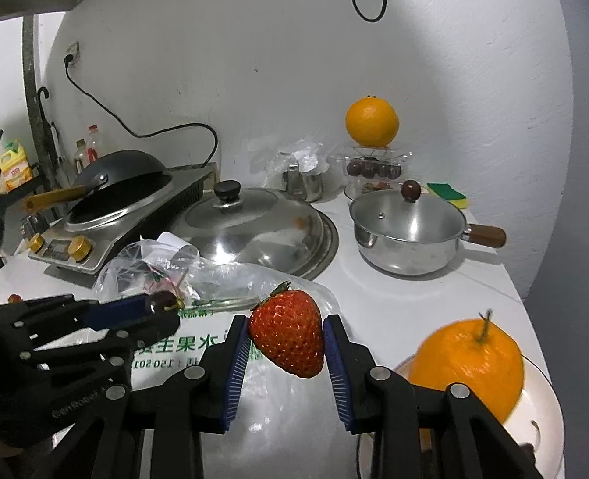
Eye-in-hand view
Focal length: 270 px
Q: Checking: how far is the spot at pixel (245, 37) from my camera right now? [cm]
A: 49.3 centimeters.
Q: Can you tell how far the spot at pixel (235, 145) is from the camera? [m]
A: 0.644 meters.
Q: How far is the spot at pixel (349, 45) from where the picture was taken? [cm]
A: 45.8 centimeters.
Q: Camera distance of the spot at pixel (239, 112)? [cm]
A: 59.6 centimeters.
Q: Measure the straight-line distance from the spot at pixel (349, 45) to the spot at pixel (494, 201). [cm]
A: 49.4 centimeters.
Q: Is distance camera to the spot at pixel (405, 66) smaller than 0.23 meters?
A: No.
